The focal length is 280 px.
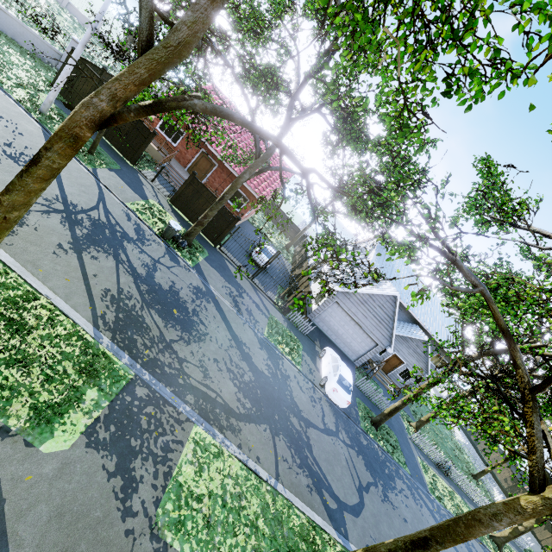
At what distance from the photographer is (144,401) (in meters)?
7.54

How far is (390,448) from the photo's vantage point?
1748 centimetres

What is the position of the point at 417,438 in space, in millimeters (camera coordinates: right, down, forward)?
(11695, 13401, 22750)

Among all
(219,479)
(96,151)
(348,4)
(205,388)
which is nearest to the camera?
(348,4)

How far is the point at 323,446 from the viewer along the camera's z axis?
40.8 feet

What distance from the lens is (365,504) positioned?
38.8 ft

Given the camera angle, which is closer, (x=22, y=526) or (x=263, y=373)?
(x=22, y=526)

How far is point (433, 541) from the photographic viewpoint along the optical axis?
21.0ft

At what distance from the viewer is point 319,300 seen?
71.8 ft

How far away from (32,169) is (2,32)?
20498mm

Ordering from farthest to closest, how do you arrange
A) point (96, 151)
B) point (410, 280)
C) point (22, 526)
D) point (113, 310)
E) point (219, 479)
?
point (410, 280)
point (96, 151)
point (113, 310)
point (219, 479)
point (22, 526)

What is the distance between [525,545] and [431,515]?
68.6 ft

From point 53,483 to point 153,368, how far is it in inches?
141

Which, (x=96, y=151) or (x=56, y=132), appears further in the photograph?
(x=96, y=151)

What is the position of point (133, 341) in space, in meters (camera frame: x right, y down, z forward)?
(-4.46, 2.04, 8.63)

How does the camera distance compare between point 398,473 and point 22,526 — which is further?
point 398,473

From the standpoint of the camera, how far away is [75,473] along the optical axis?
17.6 feet

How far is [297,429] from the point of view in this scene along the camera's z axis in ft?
38.7

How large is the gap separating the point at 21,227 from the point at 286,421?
11662mm

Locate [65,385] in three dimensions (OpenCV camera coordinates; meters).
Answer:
(-4.82, 2.51, 6.31)

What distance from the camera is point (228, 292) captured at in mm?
15633

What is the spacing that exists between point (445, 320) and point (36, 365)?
117 feet

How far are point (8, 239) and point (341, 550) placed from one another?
14140mm
